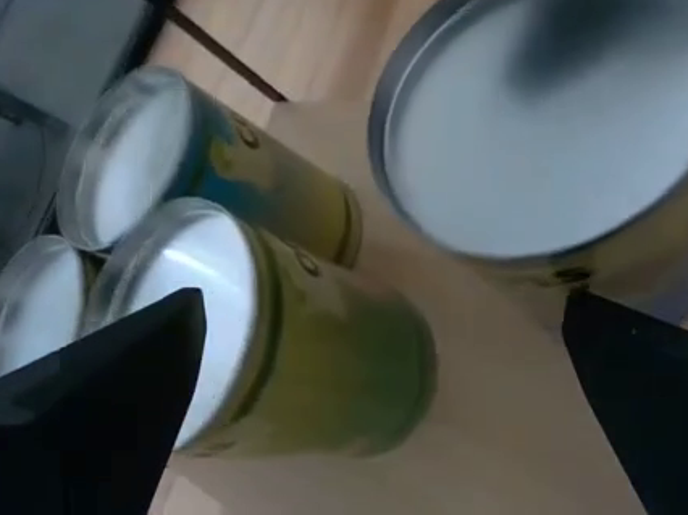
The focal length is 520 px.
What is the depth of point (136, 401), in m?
0.077
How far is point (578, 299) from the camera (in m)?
0.105
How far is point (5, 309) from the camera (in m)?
0.185
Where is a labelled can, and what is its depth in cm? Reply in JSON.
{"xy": [317, 362], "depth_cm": 13.9}
